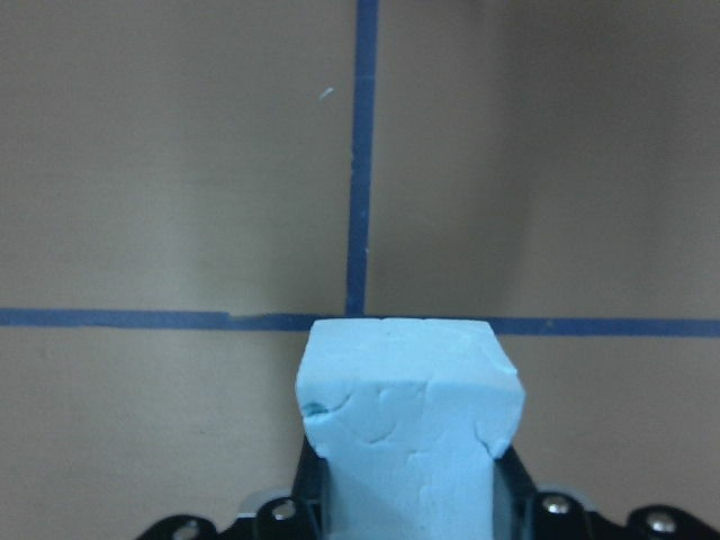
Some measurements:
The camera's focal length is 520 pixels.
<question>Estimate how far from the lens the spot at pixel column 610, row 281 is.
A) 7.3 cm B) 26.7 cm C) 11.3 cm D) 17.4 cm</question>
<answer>B</answer>
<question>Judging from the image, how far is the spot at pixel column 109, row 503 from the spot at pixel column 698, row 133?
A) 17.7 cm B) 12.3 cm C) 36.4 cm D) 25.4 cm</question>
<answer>C</answer>
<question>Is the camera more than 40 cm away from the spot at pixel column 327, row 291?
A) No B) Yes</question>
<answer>A</answer>
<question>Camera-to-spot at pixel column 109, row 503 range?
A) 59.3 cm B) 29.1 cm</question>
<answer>B</answer>
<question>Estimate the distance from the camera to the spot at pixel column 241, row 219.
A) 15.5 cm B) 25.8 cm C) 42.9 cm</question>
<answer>B</answer>
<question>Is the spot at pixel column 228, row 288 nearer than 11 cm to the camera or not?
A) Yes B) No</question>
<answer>B</answer>
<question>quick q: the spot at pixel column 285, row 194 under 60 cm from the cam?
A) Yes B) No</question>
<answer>A</answer>
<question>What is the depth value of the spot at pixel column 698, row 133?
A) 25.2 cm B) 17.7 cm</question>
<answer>A</answer>
